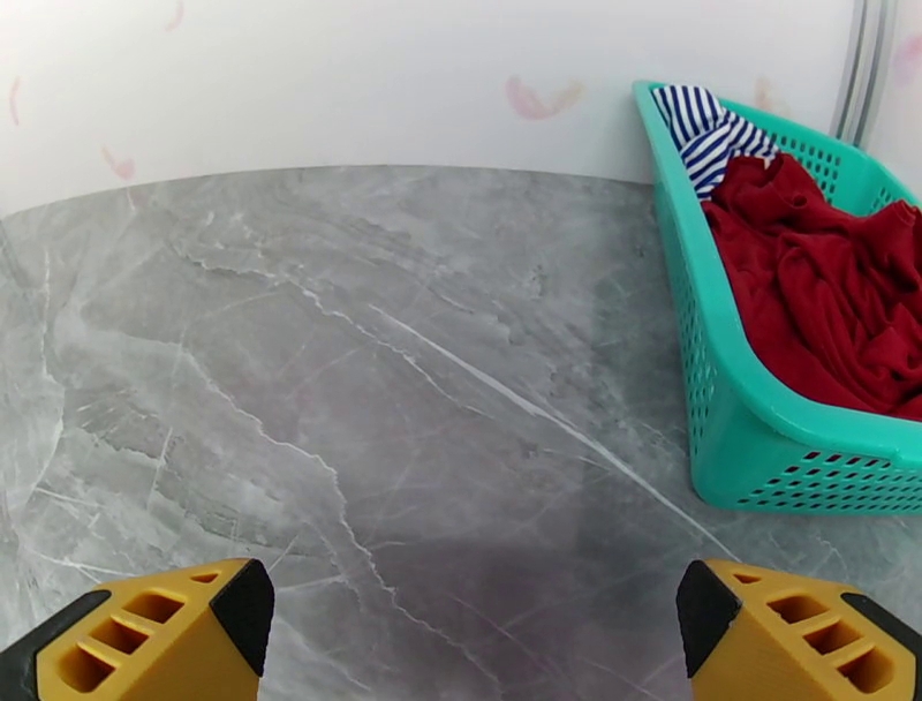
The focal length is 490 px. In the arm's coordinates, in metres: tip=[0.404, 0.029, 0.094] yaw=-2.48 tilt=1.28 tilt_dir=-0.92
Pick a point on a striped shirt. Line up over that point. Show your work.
Striped shirt: pixel (712, 135)
Where the gripper would land: (475, 659)
Gap right in the picture ≈ 0.169 m
Gap up in the picture ≈ 0.287 m
Picture right, in the arm's axes = (cos(yaw), sin(yaw)) = (cos(-2.48), sin(-2.48)) = (-0.789, -0.614)
Picture up, in the arm's axes = (-sin(yaw), cos(yaw)) = (0.614, -0.789)
Move = gap right * picture right + gap up * picture up = 0.169 * (-0.789, -0.614) + 0.287 * (0.614, -0.789) = (0.043, -0.330) m
Target = tip + move = (0.404, 0.029) + (0.043, -0.330) = (0.447, -0.301) m
Distance to move = sqrt(0.043^2 + (-0.330)^2) = 0.333 m
Already lined up (within 0.02 m)? 0.333 >= 0.02, so no
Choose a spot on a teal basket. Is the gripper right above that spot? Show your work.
Teal basket: pixel (770, 449)
Where the gripper would land: (475, 659)
Gap right in the picture ≈ 0.099 m
Gap up in the picture ≈ 0.047 m
Picture right, in the arm's axes = (cos(yaw), sin(yaw)) = (cos(-2.48), sin(-2.48)) = (-0.789, -0.614)
Picture up, in the arm's axes = (-sin(yaw), cos(yaw)) = (0.614, -0.789)
Move = gap right * picture right + gap up * picture up = 0.099 * (-0.789, -0.614) + 0.047 * (0.614, -0.789) = (-0.049, -0.098) m
Target = tip + move = (0.404, 0.029) + (-0.049, -0.098) = (0.355, -0.069) m
Distance to move = sqrt((-0.049)^2 + (-0.098)^2) = 0.110 m
Lined up (within 0.02 m)? 0.110 >= 0.02, so no
